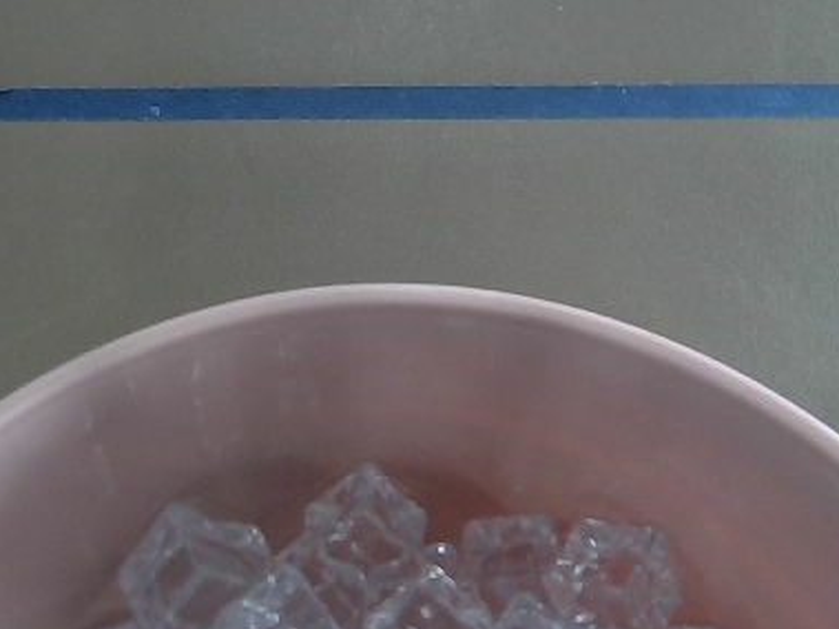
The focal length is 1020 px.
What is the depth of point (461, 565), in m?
0.202
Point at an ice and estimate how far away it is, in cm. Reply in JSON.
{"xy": [195, 563], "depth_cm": 20.0}
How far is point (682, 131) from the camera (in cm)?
27.8
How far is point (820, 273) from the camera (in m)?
0.263
